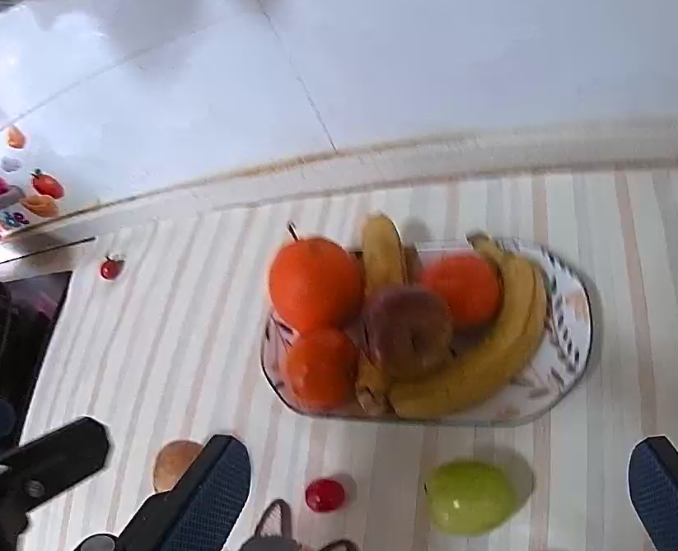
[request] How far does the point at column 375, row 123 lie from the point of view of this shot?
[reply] 0.486 meters
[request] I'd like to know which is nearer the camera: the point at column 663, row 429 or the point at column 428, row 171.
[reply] The point at column 663, row 429
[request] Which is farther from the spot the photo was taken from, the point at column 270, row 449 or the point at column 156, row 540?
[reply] The point at column 270, row 449
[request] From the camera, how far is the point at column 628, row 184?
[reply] 0.424 meters
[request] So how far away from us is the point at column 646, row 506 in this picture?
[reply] 0.087 meters
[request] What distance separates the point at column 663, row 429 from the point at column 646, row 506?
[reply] 0.277 meters
